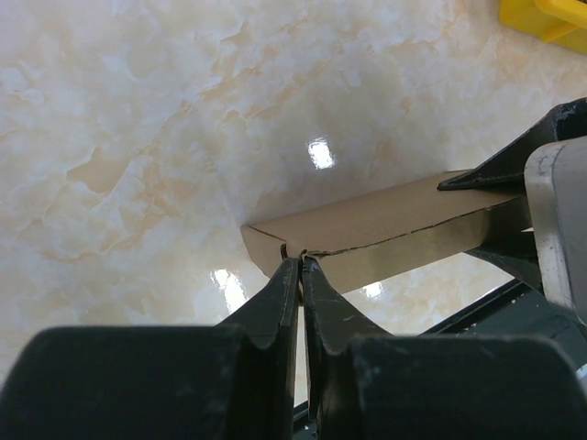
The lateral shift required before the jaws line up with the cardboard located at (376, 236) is 0.034m right.
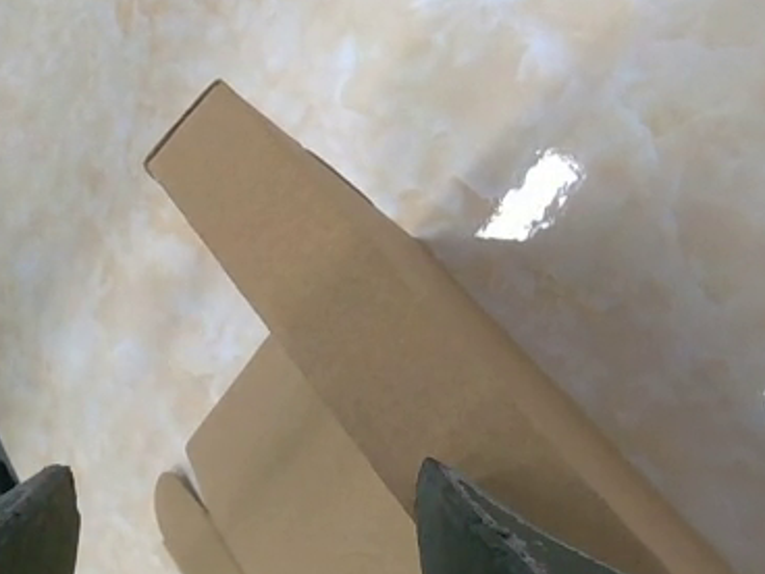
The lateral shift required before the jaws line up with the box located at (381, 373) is 0.028m right.
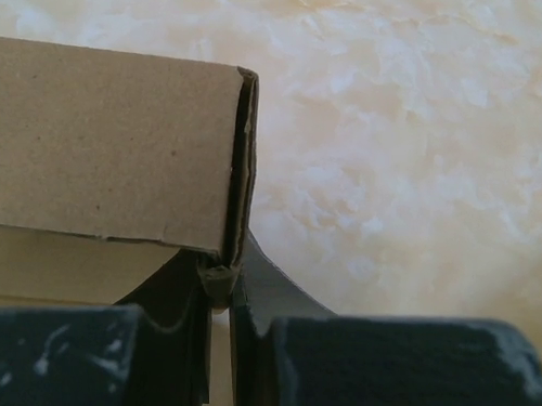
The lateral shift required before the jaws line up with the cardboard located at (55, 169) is 0.026m left.
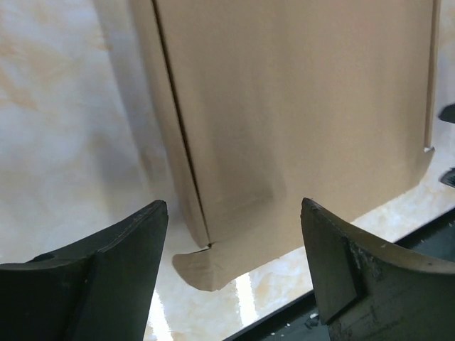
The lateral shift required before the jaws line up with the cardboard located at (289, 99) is 0.034m right.
